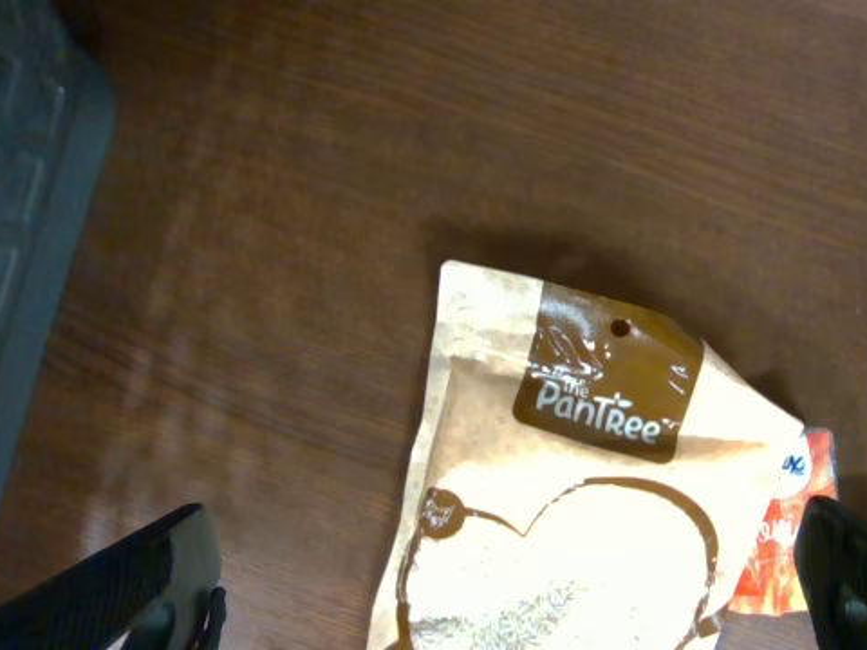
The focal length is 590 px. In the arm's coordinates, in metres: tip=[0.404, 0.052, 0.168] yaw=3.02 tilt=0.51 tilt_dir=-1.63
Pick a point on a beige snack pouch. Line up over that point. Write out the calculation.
Beige snack pouch: pixel (600, 448)
Where the gripper would land: (521, 424)
Gap right in the picture ≈ 0.033 m
Gap up in the picture ≈ -0.009 m
Picture right, in the arm's axes = (cos(yaw), sin(yaw)) = (cos(3.02), sin(3.02)) = (-0.993, 0.121)
Picture up, in the arm's axes = (-sin(yaw), cos(yaw)) = (-0.121, -0.993)
Move = gap right · picture right + gap up · picture up = 0.033 · (-0.993, 0.121) + (-0.009) · (-0.121, -0.993) = (-0.032, 0.013) m
Target = tip + move = (0.404, 0.052) + (-0.032, 0.013) = (0.372, 0.065) m
Distance to move = √((-0.032)² + 0.013²) = 0.035 m
Already lined up (within 0.02 m)? 0.035 ≥ 0.02, so no
